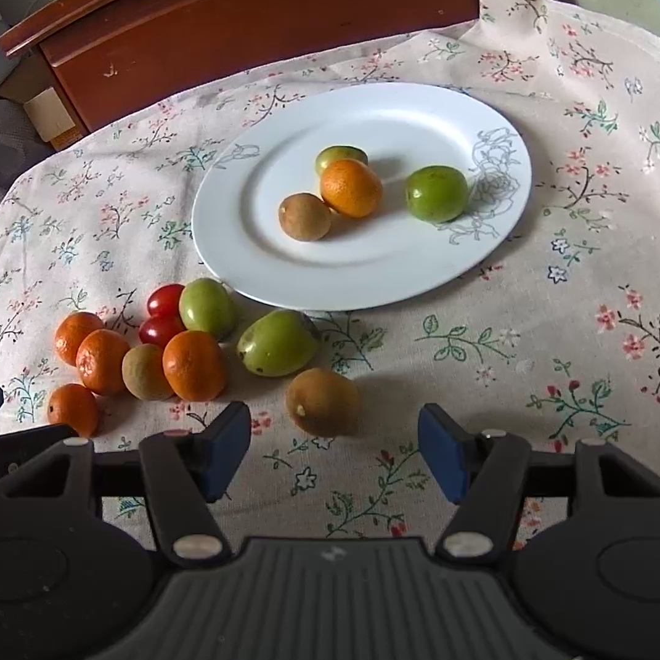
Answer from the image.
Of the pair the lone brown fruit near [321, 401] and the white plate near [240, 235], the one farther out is the white plate.
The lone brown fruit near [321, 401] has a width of 1.1 inches.
